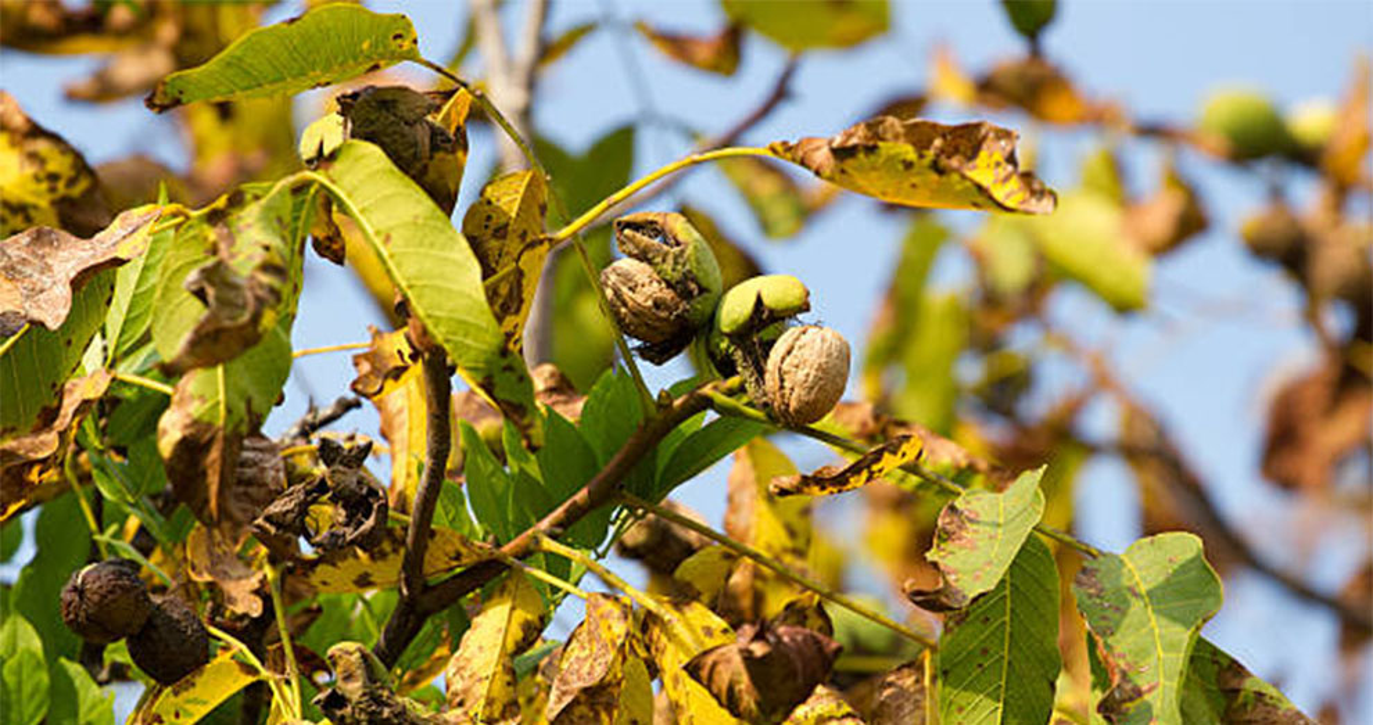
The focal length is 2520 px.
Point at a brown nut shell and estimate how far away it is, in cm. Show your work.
Pixel: (806, 373)
Edge pixels: (788, 424), (824, 327)
Size in pixels = sqrt((824 - 788)^2 + (424 - 327)^2) = 103 px
Real size: about 3.7 cm
Depth = focal length * real size / size in pixels = 2520 * 3.7 / 103 = 90.5 cm
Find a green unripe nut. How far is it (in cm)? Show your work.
Pixel: (674, 258)
Edge pixels: (631, 214), (716, 304)
Size in pixels = sqrt((716 - 631)^2 + (304 - 214)^2) = 124 px
Real size: about 4.6 cm
Depth = focal length * real size / size in pixels = 2520 * 4.6 / 124 = 93.5 cm
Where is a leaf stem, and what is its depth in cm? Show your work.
Pixel: (860, 449)
Edge pixels: (705, 394), (1101, 552)
Size in pixels = sqrt((1101 - 705)^2 + (552 - 394)^2) = 426 px
Real size: about 15.8 cm
Depth = focal length * real size / size in pixels = 2520 * 15.8 / 426 = 93.5 cm
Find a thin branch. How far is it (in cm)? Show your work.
Pixel: (545, 526)
Edge pixels: (376, 653), (728, 381)
Size in pixels = sqrt((728 - 376)^2 + (653 - 381)^2) = 445 px
Real size: about 16.5 cm
Depth = focal length * real size / size in pixels = 2520 * 16.5 / 445 = 93.4 cm
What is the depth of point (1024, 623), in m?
0.902
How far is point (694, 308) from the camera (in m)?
0.933
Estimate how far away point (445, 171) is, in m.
0.854
